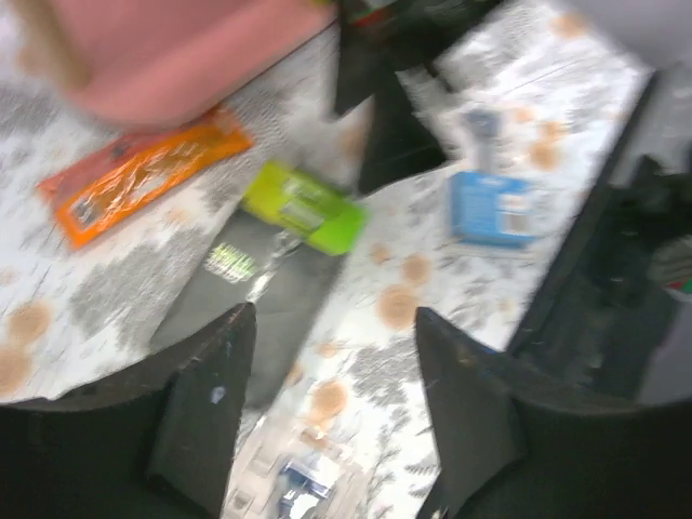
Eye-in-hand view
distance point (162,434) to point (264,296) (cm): 25.1
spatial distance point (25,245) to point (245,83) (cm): 24.8
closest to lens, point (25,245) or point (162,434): point (162,434)
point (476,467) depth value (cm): 8.1
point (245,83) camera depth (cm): 42.7
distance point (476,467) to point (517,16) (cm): 61.5
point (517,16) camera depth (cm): 53.8
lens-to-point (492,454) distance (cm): 7.2
